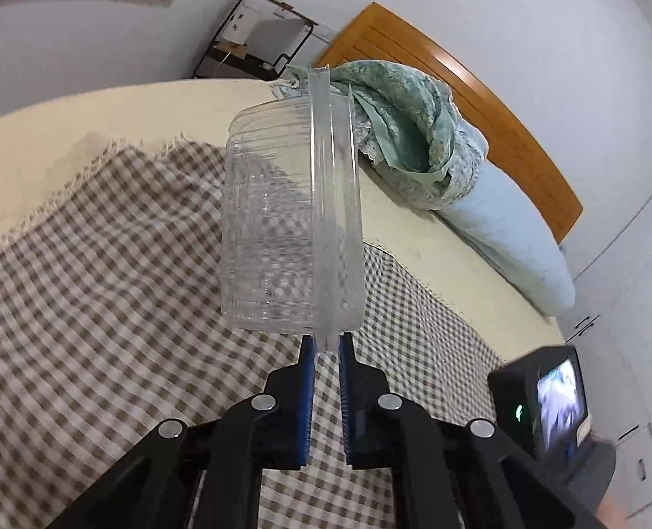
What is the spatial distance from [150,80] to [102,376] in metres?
1.437

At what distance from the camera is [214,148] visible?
0.280 metres

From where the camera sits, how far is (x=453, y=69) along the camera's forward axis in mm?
1202

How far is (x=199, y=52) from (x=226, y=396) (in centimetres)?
163.0

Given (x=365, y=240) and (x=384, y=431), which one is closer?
(x=384, y=431)

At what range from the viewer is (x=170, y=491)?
46mm

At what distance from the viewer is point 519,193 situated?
101.1 centimetres

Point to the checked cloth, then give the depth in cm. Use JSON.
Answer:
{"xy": [82, 282], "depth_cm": 14.8}

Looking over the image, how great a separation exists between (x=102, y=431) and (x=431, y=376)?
0.321 meters

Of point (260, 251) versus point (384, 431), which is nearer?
point (384, 431)

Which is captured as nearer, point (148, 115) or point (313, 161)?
point (313, 161)

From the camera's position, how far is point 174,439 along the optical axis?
0.196 ft

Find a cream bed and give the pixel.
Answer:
[9, 174]

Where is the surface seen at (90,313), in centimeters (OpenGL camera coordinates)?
(-14.1, -2.9, -14.2)

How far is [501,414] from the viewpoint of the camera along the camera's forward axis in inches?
5.11

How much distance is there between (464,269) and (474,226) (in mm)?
261

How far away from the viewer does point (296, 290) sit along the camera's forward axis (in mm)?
113

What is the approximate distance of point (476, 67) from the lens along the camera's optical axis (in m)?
1.209

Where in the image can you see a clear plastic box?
(275,219)

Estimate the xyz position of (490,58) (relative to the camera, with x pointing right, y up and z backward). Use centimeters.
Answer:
(86.8, 109.1, -116.2)
